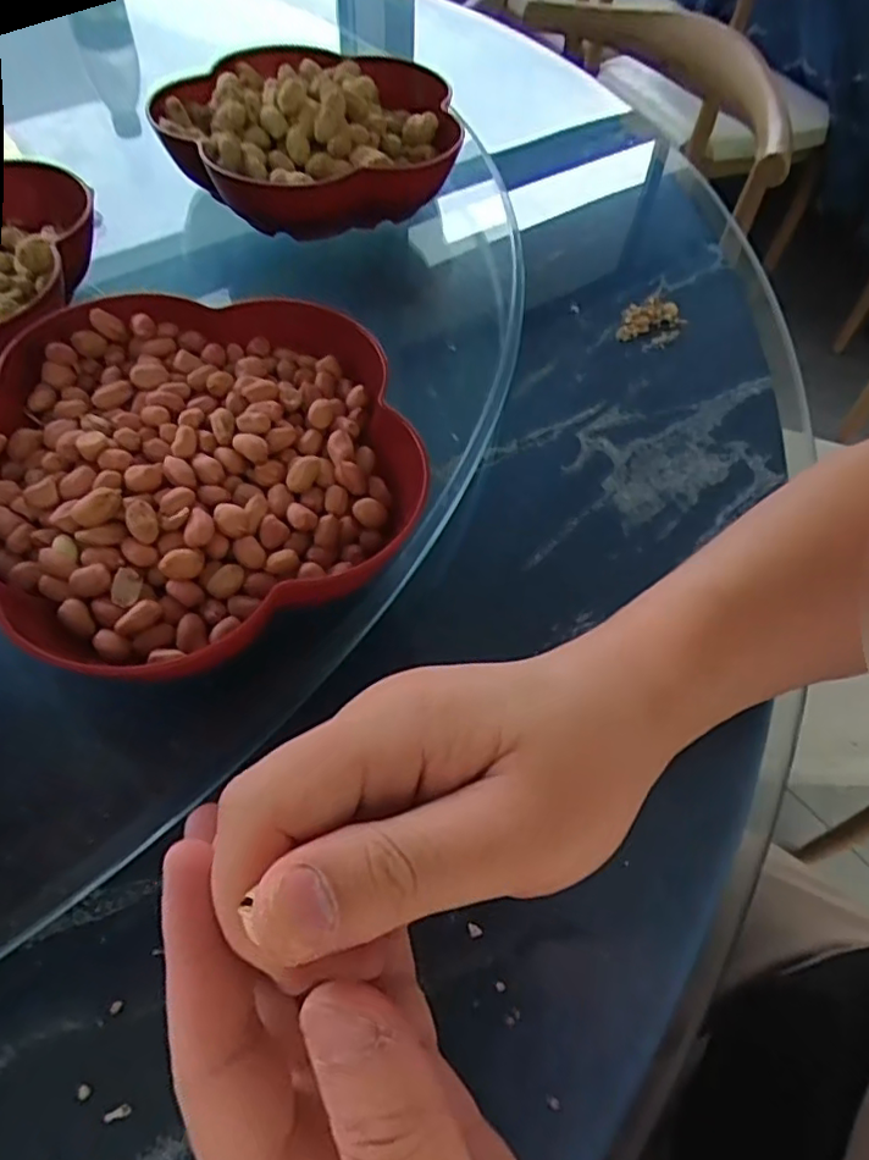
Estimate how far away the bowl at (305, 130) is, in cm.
43.2
